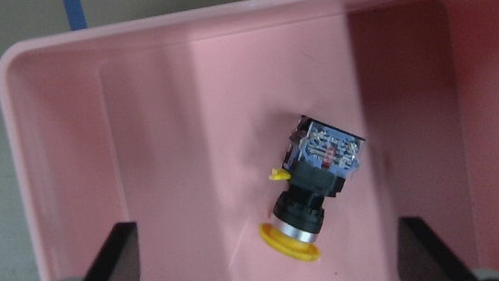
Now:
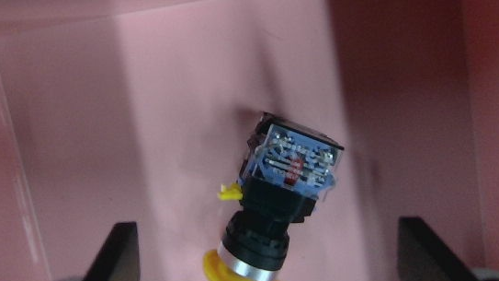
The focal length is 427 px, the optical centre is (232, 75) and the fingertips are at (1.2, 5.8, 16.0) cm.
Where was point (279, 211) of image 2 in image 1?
[318, 187]
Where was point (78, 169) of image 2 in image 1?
[160, 161]
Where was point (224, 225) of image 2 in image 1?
[273, 202]
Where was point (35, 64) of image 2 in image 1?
[129, 78]
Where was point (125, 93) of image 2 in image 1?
[195, 101]
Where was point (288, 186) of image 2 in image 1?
[324, 168]
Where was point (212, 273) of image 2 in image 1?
[266, 236]
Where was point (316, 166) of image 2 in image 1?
[345, 153]
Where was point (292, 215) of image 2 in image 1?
[327, 190]
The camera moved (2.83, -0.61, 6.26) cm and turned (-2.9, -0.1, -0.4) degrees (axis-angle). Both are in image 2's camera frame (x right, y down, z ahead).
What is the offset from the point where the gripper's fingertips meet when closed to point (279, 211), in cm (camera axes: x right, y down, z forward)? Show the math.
Same point in image 1: (318, 187)
Lens distortion: small
Without the rotation = (318, 187) rotated by (2.9, 0.1, 0.4) degrees = (317, 165)
Shift in y = 165 - 211 = -46 px
Pixels from centre = 165 - 75 = 90 px
Depth = (focal length * move down - pixels from centre * move ahead) / shift = (427 * (-0.61) - 90 * 6.26) / (-46) = (-260.47 - 563.4) / (-46) = -823.87 / (-46) = 17.9 cm
Right of the camera = (x - centre x) * depth / focal length = (279 - 232) * 17.9 / 427 = 2.0 cm
Down from the camera = (y - centre y) * depth / focal length = (211 - 75) * 17.9 / 427 = 5.7 cm
Offset = (right, down, depth) - fingertips = (2.0, 5.7, 17.9) - (1.2, 5.8, 16.0) = (0.8, -0.1, 1.9) cm
Is that point where the fingertips would close? no
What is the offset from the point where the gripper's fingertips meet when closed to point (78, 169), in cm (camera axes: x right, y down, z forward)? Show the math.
Same point in image 1: (160, 161)
Lens distortion: small
Without the rotation = (160, 161) rotated by (2.9, 0.1, 0.4) degrees = (161, 138)
Shift in x = 161 - 78 = 83 px
Pixels from centre = 161 - 232 = -71 px
Depth = (focal length * move right - pixels from centre * move ahead) / shift = (427 * 2.83 - (-71) * 6.26) / 83 = (1208.41 - (-444.46)) / 83 = 1652.87 / 83 = 19.9 cm
Right of the camera = (x - centre x) * depth / focal length = (78 - 232) * 19.9 / 427 = -7.2 cm
Down from the camera = (y - centre y) * depth / focal length = (169 - 75) * 19.9 / 427 = 4.4 cm
Offset = (right, down, depth) - fingertips = (-7.2, 4.4, 19.9) - (1.2, 5.8, 16.0) = (-8.4, -1.4, 3.9) cm
Is that point where the fingertips would close? no
